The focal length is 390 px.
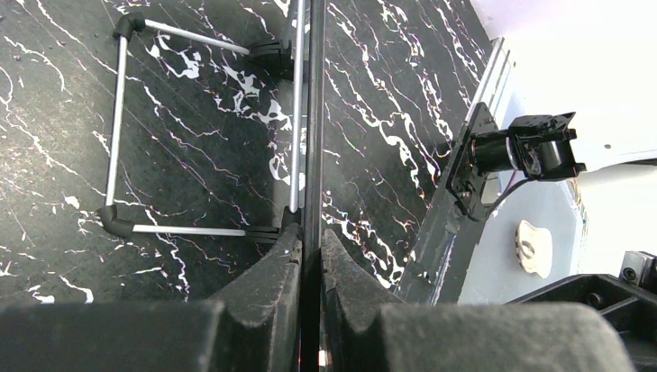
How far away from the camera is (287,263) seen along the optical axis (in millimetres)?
101

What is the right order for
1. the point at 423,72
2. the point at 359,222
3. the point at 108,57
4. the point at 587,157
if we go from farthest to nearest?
1. the point at 423,72
2. the point at 587,157
3. the point at 359,222
4. the point at 108,57

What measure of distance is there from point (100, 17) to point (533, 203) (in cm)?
77.4

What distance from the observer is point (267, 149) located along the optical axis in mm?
347

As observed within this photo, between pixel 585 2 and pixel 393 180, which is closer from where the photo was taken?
pixel 393 180

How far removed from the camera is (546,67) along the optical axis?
2.497 feet

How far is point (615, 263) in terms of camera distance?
913mm

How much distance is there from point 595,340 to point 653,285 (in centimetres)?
19.4

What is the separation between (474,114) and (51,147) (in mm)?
578

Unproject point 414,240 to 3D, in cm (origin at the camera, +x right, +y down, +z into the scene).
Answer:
(10.5, 6.7, 48.3)

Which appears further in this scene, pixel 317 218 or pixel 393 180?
pixel 393 180

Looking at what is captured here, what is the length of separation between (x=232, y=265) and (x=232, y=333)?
28.3 cm

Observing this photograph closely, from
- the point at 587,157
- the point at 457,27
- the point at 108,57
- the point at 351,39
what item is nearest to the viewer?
the point at 108,57

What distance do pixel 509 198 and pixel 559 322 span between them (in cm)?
73.1

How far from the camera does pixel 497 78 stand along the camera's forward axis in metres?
0.720

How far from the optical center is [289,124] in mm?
368

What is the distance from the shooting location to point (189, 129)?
0.298m

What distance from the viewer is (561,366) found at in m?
0.030

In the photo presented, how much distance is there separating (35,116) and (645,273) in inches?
13.23

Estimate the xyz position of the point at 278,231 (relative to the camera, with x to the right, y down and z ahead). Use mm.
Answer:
(-44, 40, 343)

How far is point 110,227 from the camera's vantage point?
0.820 feet

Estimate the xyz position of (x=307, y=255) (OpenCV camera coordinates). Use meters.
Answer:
(-0.006, 0.021, 0.116)

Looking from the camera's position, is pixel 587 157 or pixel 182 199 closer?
pixel 182 199
